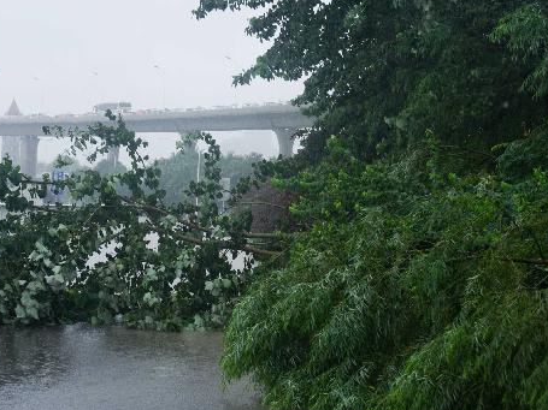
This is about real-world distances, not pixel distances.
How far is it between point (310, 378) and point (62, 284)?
21.4 ft

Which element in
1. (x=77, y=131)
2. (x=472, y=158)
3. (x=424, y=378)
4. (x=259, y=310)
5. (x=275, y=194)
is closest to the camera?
(x=424, y=378)

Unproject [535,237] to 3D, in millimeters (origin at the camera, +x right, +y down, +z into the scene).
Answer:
(2049, 255, 9219)

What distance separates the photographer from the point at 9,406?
946 centimetres

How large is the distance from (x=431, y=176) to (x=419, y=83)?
14.2 ft

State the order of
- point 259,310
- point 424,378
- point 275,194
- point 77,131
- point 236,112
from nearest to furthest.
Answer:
point 424,378
point 259,310
point 77,131
point 275,194
point 236,112

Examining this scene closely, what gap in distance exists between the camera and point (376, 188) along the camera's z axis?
1301 cm

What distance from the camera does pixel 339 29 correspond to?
20456mm

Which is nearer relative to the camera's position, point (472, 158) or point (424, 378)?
point (424, 378)

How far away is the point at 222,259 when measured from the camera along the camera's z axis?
1589cm

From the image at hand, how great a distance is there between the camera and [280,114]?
2917 inches

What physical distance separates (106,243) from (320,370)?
282 inches

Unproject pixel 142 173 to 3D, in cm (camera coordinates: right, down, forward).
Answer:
(-192, -46, 1721)

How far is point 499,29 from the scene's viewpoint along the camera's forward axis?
42.7ft

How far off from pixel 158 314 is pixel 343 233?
5014mm

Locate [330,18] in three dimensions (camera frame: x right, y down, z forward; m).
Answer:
(0.98, -3.23, 20.36)

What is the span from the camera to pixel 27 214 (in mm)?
16217

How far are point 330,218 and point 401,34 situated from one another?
5087 mm

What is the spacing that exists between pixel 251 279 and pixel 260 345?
5819 mm

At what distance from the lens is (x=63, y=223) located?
52.2 ft

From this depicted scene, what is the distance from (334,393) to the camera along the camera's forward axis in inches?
356

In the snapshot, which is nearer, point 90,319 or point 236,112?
point 90,319

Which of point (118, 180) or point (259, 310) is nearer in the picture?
point (259, 310)
